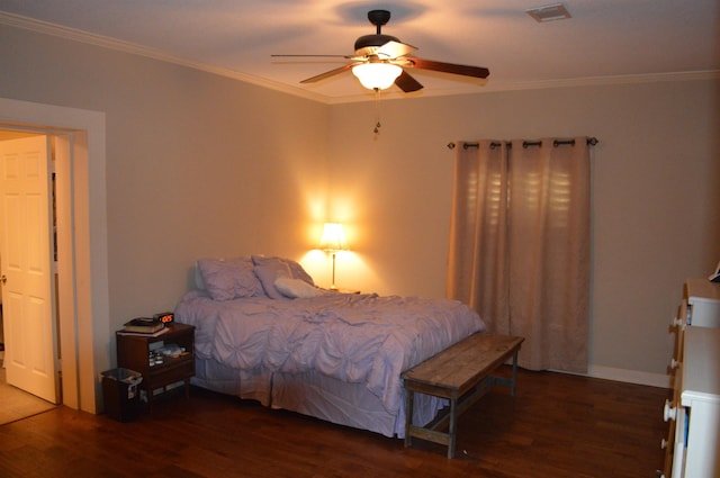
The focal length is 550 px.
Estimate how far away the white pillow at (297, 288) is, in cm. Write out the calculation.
Opposite edges: (274, 285), (321, 293)
True span ≈ 42.0 cm
Span in the image = √((321 - 274)² + (293 - 285)²) = 48 px
Depth = focal length · true span / span in the image = 550 · 42.0 / 48 = 481.2 cm
